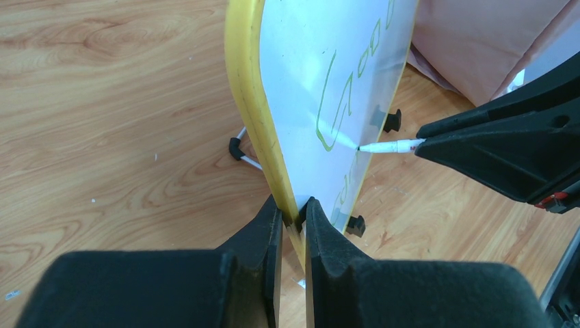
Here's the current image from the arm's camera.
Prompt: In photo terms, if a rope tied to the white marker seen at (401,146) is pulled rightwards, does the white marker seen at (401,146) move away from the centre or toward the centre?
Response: Away from the centre.

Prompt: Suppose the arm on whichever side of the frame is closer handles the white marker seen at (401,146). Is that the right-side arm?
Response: Yes.

